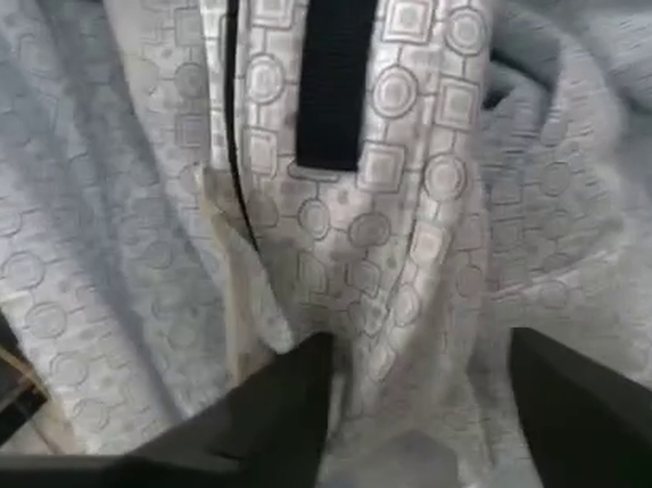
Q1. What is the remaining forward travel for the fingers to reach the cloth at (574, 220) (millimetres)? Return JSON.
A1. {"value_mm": 27}

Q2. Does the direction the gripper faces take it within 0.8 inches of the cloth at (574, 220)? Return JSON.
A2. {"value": false}

